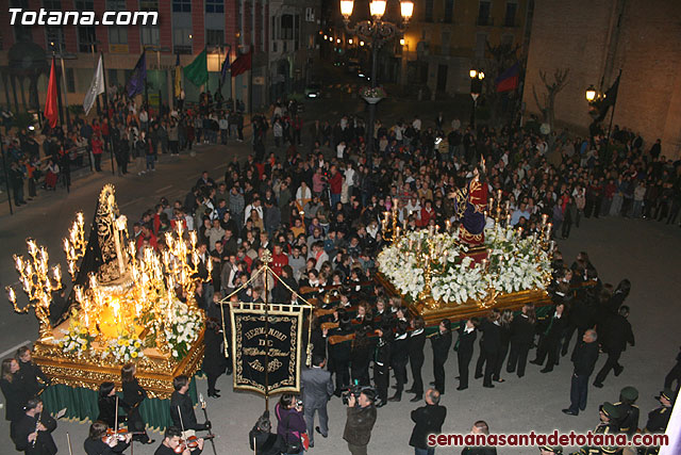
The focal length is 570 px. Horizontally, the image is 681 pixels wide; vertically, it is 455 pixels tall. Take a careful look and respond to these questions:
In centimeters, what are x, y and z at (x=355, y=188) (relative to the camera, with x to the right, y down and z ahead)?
(48, -121, 1759)

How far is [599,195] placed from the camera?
64.6 feet

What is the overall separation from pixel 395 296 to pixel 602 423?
15.9 ft

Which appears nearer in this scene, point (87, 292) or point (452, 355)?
point (87, 292)

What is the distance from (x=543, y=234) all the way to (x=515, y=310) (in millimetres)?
2138

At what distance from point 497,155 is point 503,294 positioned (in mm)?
11513

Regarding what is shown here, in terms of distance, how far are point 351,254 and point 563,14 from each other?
1098 inches

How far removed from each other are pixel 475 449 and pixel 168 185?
18.0 meters

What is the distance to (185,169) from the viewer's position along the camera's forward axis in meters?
25.2

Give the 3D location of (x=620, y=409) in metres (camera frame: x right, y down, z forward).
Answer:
(4.01, 2.60, 8.18)

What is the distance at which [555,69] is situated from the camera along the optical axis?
35.2 metres

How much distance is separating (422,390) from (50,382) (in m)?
6.43

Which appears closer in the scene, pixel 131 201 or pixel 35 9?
pixel 131 201

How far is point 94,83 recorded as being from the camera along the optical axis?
20.6 metres

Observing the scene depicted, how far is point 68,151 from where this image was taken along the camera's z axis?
22328 mm

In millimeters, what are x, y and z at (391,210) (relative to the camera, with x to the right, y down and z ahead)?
(1395, -470, 15773)

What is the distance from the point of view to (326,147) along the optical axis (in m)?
29.8

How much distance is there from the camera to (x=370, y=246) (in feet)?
46.5

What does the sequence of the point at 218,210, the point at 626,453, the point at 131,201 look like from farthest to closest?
1. the point at 131,201
2. the point at 218,210
3. the point at 626,453

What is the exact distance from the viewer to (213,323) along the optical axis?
31.8 ft

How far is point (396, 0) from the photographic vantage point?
203 feet

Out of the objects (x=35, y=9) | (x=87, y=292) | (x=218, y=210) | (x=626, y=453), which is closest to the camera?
(x=626, y=453)

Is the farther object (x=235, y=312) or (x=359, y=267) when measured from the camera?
(x=359, y=267)
